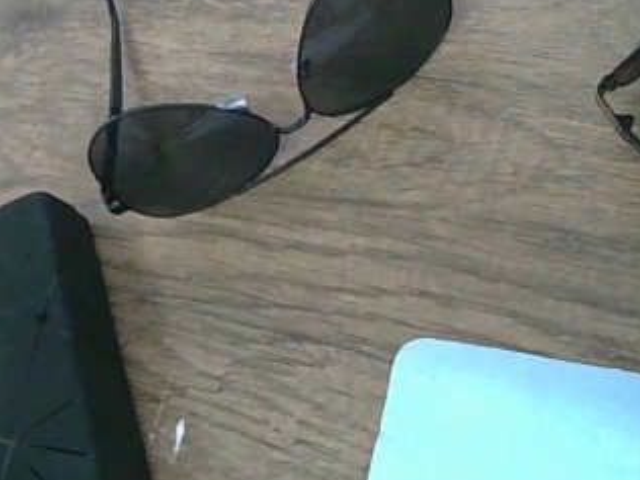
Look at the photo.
Estimate the camera's range to point [359, 106].
1: 15.9 centimetres 2: 27.8 centimetres
2
point [51, 71] further than 20 centimetres from cam
1: Yes 2: No
1
Point [96, 323] further away than point [152, 9]?
1: Yes 2: No
2
I'd like the distance from the camera to point [207, 325].
1: 27.8 centimetres 2: 16.1 centimetres
1
